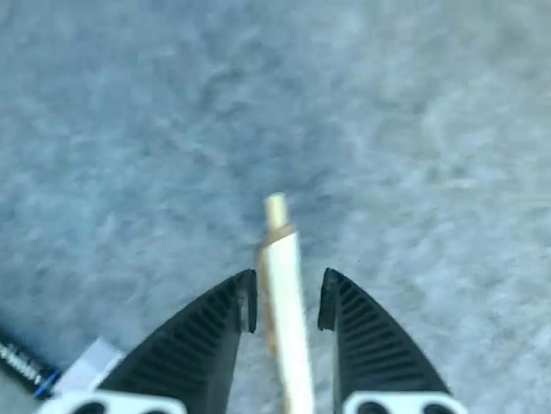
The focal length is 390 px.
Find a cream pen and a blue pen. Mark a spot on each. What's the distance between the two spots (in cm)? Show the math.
Cream pen: at (281, 266), depth ≈ 13.6 cm
Blue pen: at (22, 369), depth ≈ 13.6 cm
Offset across the image ≈ 9.8 cm
Depth offset = 13.6 - 13.6 = 0.0 cm
Straight-line distance = √(offset across the image² + depth offset²) = √(9.8² + 0.0²) = 9.8 cm
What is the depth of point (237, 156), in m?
0.133
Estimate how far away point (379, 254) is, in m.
0.137
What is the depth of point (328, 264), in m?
0.138
